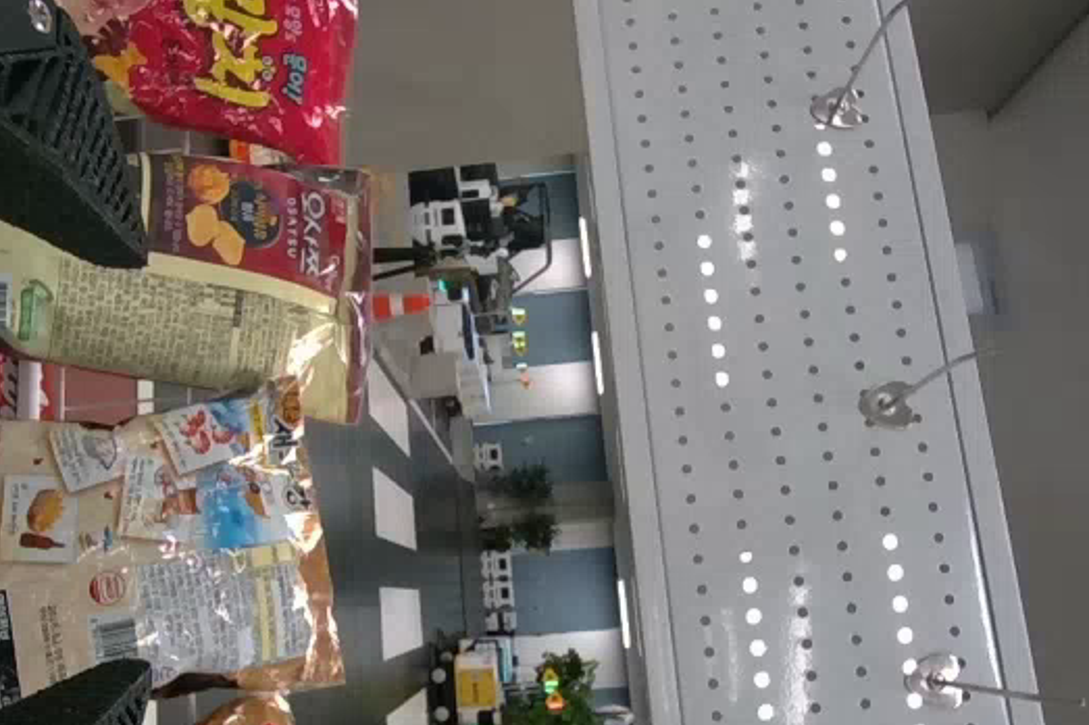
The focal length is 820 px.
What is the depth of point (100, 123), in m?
0.131
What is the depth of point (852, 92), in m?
0.454
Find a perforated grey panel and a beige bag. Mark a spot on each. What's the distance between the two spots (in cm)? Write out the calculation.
Perforated grey panel: at (796, 465), depth ~ 43.0 cm
Beige bag: at (111, 559), depth ~ 37.9 cm
Difference across the image ~ 34.0 cm
Depth difference = 43.0 - 37.9 = 5.1 cm
Distance = sqrt(difference across the image**2 + depth difference**2) = sqrt(34.0**2 + 5.1**2) = 34.4 cm
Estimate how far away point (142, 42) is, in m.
0.444
